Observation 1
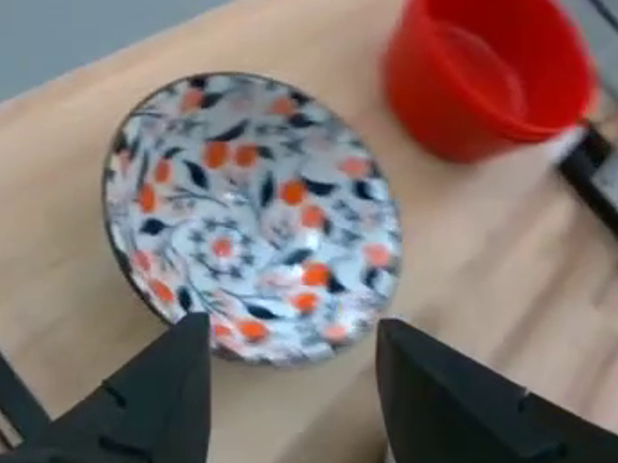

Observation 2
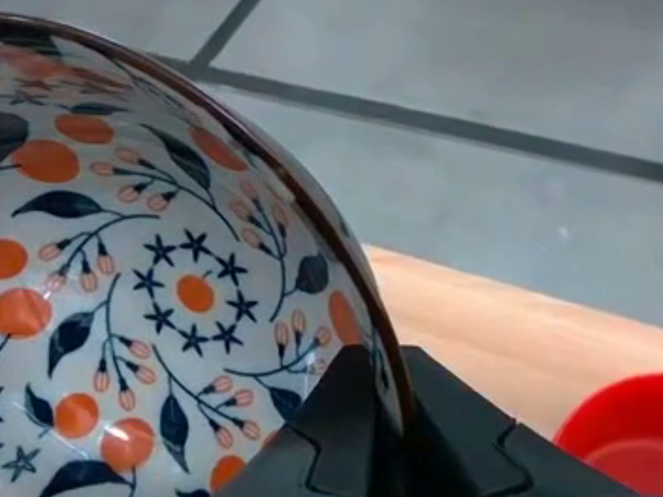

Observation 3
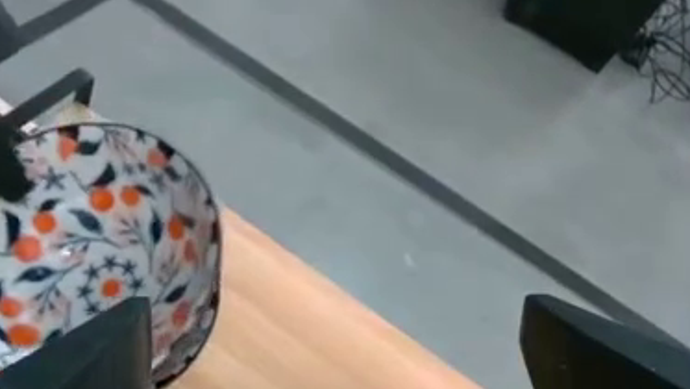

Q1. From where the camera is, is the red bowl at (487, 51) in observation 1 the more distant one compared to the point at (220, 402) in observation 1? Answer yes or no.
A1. Yes.

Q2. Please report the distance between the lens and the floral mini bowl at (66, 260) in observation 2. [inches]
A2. Approx. 5.8 inches.

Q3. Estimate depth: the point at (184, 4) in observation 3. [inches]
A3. Approx. 81.0 inches.

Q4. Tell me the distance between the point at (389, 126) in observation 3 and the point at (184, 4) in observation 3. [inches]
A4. Approx. 32.2 inches.

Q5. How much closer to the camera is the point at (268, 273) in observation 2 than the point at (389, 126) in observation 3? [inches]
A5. 74.0 inches.

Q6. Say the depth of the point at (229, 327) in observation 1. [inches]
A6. Approx. 8.7 inches.

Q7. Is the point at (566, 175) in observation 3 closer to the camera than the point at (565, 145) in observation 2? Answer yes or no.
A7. No.

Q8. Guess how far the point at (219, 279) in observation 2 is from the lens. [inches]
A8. Approx. 5.5 inches.

